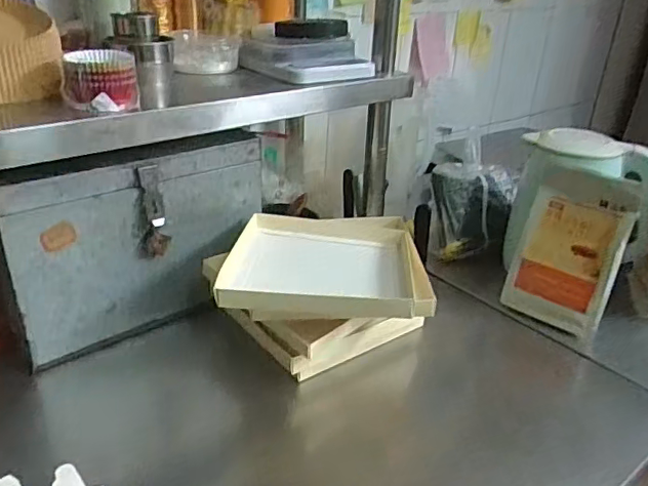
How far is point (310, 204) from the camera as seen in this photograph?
1095 millimetres

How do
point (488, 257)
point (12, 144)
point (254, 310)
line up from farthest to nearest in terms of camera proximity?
point (488, 257)
point (254, 310)
point (12, 144)

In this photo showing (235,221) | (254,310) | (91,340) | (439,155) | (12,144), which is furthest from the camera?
(439,155)

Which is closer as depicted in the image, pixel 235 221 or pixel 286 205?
pixel 235 221

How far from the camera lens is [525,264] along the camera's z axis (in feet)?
2.89

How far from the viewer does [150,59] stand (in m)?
0.77

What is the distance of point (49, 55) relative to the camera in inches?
25.90

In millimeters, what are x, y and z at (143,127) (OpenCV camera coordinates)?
(-206, -131, 659)

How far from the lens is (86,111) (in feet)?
2.05

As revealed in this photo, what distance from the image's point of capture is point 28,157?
61.0cm

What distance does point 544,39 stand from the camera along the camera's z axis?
1.57m

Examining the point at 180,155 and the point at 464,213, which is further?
the point at 464,213

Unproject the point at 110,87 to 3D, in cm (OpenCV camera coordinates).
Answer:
(-23.2, -16.8, 62.6)

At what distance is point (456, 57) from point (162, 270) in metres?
0.96

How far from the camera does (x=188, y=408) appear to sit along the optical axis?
0.86 meters

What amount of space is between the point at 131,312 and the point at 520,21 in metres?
1.20

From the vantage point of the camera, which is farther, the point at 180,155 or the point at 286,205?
the point at 286,205

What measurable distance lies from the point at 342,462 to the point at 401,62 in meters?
0.89

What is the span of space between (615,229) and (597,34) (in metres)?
1.18

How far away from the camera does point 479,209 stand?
3.398 feet

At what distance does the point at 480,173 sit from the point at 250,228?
454 mm

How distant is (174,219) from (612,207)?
24.27 inches

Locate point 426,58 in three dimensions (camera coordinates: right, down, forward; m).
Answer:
(0.237, -0.427, 1.340)
